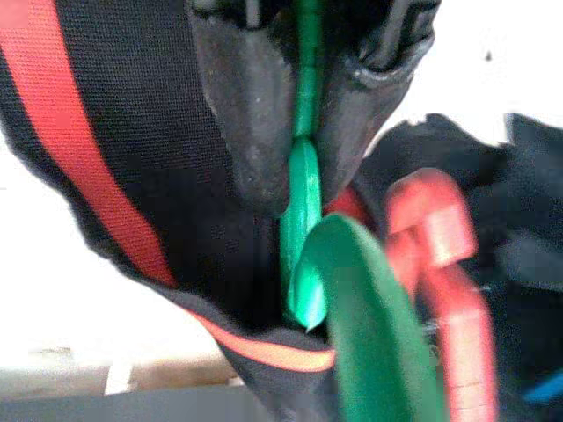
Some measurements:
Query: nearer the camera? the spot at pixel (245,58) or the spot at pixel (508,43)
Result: the spot at pixel (245,58)
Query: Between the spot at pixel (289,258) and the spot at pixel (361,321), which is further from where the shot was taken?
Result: the spot at pixel (289,258)
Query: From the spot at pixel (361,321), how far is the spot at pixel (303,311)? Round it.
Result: approximately 0.04 m
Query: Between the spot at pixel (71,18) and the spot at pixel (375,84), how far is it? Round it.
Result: approximately 0.08 m
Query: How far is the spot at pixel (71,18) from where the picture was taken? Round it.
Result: approximately 0.08 m
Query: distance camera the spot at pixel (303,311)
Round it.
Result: approximately 0.08 m
